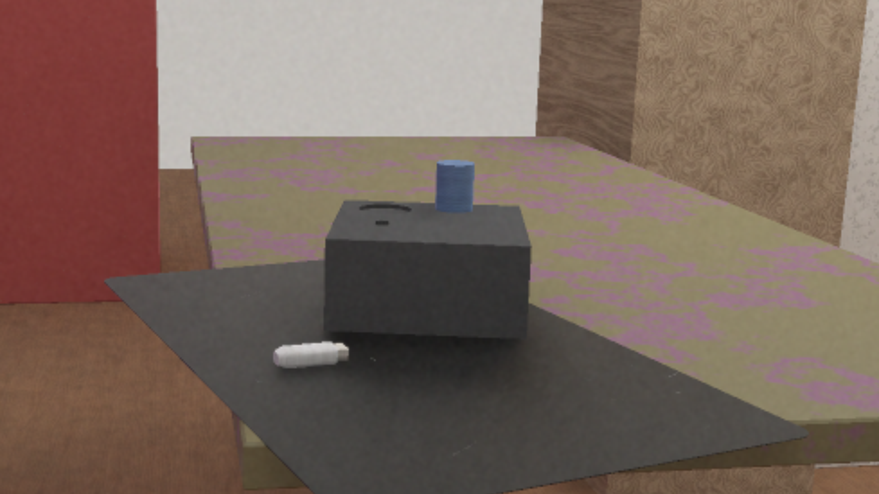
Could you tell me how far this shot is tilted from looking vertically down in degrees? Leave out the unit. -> 77
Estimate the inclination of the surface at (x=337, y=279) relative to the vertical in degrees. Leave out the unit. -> 0
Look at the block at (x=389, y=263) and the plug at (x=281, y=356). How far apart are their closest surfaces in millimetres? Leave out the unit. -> 62
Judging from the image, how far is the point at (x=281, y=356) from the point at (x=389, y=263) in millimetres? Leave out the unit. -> 122
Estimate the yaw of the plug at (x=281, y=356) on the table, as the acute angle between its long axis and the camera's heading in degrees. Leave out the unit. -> 65
